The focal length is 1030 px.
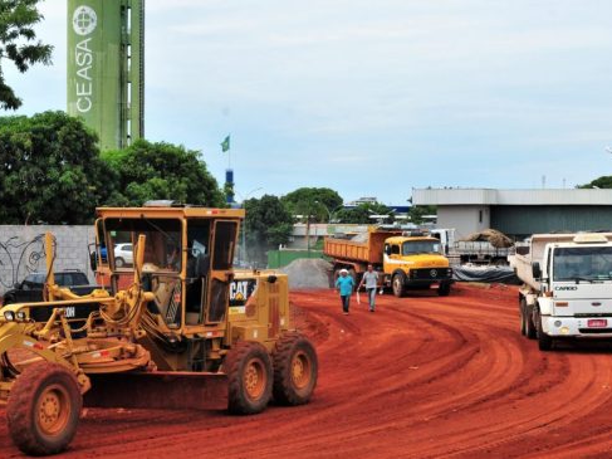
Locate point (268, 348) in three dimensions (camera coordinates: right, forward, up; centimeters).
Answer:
(-57, 1539, -179)

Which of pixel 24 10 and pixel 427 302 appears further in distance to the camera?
pixel 427 302

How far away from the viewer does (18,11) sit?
27.8 meters

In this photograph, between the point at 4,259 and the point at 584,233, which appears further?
the point at 4,259

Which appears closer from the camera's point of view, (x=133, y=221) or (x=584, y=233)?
(x=133, y=221)

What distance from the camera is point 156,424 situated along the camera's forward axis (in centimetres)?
1327

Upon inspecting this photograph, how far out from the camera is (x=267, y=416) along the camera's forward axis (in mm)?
14006

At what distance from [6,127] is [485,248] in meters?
25.2

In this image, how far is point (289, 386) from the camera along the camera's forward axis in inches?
581

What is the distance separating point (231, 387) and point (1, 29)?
17763 millimetres

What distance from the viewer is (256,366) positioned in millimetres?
14133

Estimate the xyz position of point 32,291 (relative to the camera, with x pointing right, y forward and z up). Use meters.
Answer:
(-8.36, 30.99, -1.88)

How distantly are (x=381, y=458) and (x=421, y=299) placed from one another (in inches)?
1215

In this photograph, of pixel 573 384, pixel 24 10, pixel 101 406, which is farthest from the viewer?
pixel 24 10

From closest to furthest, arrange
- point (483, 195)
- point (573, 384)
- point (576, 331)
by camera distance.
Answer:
point (573, 384)
point (576, 331)
point (483, 195)

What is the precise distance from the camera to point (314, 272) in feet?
173

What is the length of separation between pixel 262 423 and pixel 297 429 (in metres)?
0.59

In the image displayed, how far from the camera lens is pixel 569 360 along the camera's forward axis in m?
21.4

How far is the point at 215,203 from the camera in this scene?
6419cm

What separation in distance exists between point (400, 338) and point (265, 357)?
42.7 feet

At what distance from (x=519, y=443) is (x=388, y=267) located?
32.3 metres

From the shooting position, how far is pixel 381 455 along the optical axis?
11.5 m

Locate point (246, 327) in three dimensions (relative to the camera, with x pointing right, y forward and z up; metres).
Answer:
(-0.85, 14.78, -1.41)
